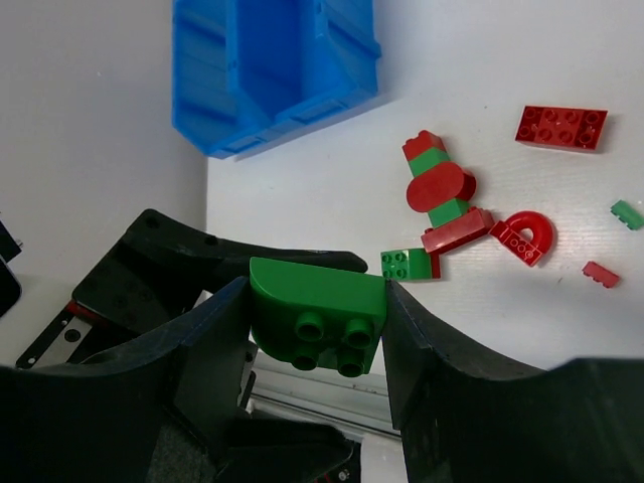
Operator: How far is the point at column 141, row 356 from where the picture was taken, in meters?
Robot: 0.077 meters.
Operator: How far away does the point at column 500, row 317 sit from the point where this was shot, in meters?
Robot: 0.369 meters.
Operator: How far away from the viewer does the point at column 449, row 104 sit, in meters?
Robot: 0.414 meters.
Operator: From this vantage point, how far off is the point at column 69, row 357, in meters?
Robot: 0.168 meters.
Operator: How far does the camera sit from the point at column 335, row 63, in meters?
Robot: 0.413 meters.
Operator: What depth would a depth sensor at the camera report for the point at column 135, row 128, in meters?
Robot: 0.678 meters.
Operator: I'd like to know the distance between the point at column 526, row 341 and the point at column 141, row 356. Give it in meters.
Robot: 0.356 meters.
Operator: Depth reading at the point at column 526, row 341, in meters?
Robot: 0.353 meters.
